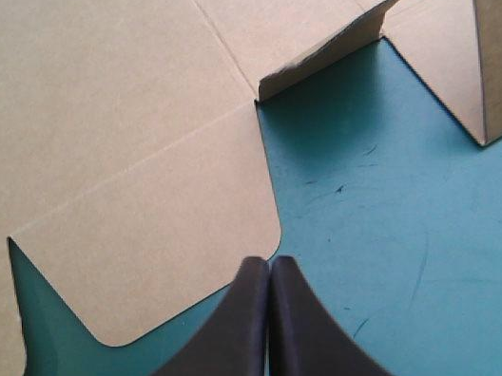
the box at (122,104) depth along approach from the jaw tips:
22.4cm
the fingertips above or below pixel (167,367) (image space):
above
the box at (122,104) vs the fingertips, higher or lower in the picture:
higher
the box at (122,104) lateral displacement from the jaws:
10.2cm to the left
